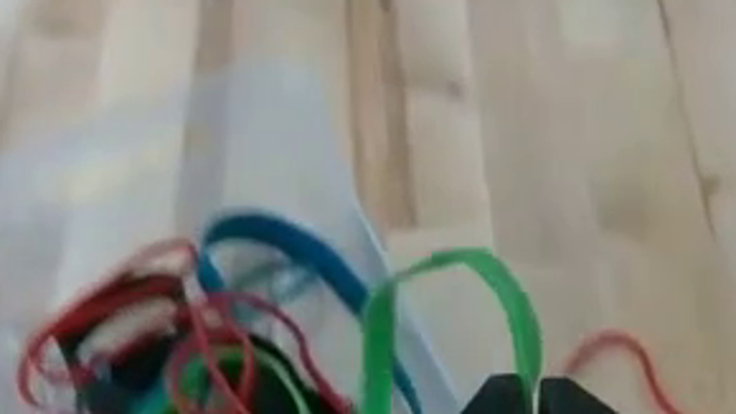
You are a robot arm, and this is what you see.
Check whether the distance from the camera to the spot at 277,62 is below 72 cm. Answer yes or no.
Yes

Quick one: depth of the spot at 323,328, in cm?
Roughly 30.9 cm

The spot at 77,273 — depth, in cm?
Roughly 34.0 cm

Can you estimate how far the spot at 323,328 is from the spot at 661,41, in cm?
Roughly 20.9 cm

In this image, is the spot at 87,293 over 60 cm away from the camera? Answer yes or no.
No

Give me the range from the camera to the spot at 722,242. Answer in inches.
Roughly 12.4 in

